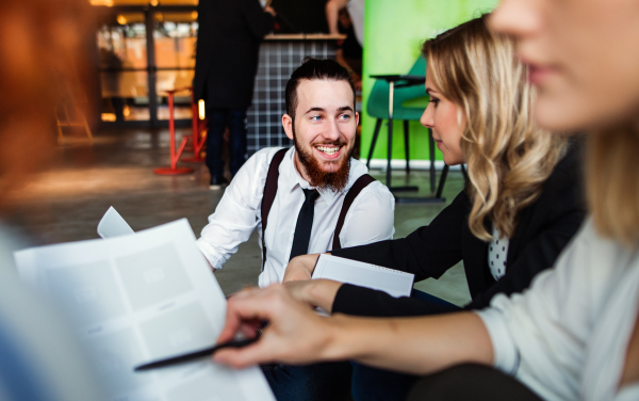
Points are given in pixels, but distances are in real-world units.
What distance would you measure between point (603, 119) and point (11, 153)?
0.50m

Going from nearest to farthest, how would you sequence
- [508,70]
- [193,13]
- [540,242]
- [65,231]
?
1. [540,242]
2. [508,70]
3. [65,231]
4. [193,13]

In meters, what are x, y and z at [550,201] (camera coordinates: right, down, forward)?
(0.36, 0.00, 0.76)

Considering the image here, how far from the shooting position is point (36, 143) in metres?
0.44

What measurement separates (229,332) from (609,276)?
396mm

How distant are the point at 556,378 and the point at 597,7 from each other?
38 centimetres

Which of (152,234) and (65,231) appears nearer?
(152,234)

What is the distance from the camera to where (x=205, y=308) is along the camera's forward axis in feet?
1.88

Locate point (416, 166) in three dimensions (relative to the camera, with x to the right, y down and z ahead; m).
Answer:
(0.96, -0.33, 4.85)

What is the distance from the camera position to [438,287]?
206 centimetres

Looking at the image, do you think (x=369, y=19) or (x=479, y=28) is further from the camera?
(x=369, y=19)

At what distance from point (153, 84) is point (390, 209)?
29.7ft

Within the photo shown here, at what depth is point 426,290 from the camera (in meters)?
2.04

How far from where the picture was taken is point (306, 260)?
1.00m

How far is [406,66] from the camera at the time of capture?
15.1 ft

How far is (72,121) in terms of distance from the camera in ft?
23.6

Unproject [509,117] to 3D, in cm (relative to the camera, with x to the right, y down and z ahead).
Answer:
(34, -15, 87)

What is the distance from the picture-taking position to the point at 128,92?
30.9 feet

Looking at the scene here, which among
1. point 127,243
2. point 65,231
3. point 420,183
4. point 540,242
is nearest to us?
point 127,243

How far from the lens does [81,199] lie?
11.3ft

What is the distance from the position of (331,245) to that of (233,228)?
286mm

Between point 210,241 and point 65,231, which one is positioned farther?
point 65,231

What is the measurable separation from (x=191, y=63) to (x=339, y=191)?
8.89m
